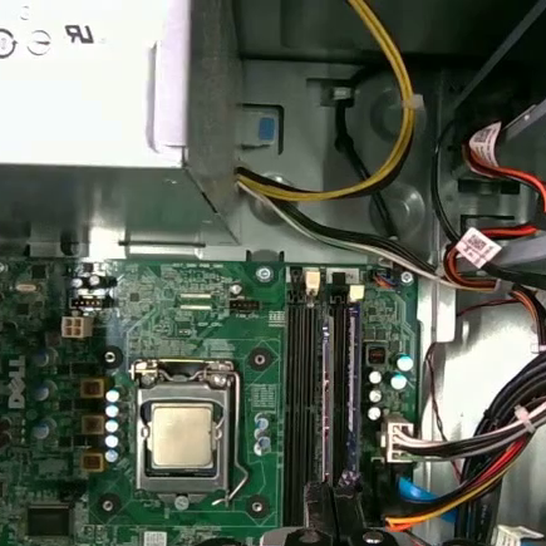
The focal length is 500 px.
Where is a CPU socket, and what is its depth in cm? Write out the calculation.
Position in the image: (186, 398)
Edge pixels: (185, 362), (185, 495)
Apparent span = 495 - 362 = 133 px
Physical span ≈ 6.6 cm
Distance = focal length × physical span / apparent span = 500 × 6.6 / 133 = 24.8 cm
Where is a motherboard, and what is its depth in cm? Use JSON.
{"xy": [149, 408], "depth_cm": 24.7}
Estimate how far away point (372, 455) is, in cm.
24.9
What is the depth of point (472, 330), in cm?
27.3
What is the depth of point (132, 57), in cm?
10.9
